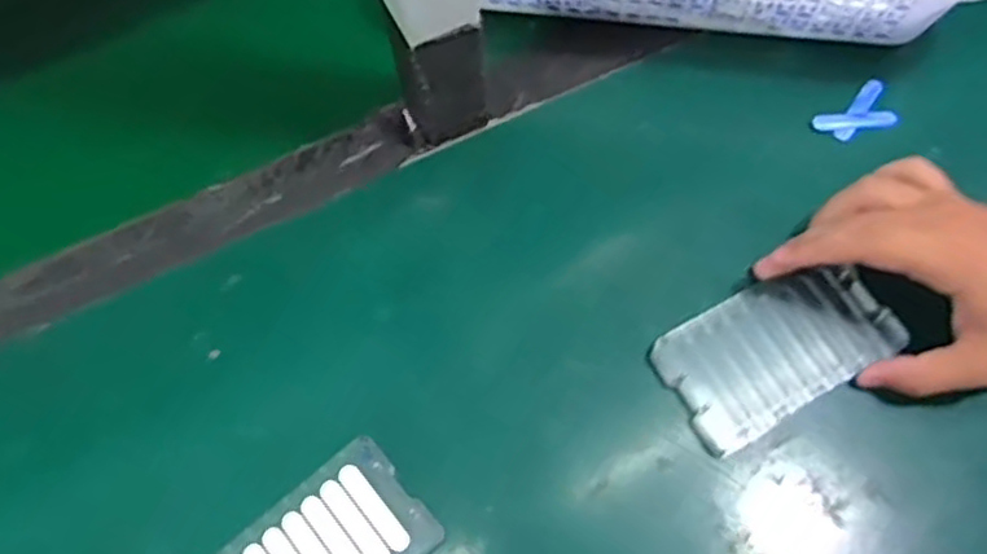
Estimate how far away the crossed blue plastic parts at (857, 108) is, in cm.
50.1
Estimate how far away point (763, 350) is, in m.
0.431
